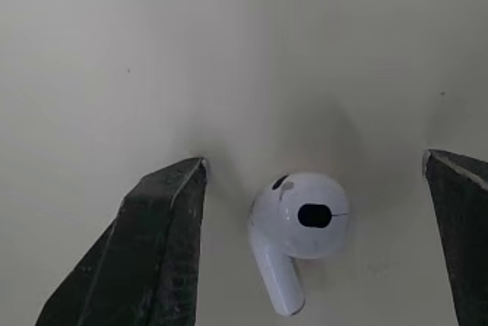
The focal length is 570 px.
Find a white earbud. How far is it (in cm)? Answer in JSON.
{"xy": [297, 220], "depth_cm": 10.3}
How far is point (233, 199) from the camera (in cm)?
10.9
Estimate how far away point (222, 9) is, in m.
0.099
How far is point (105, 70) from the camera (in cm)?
10.2
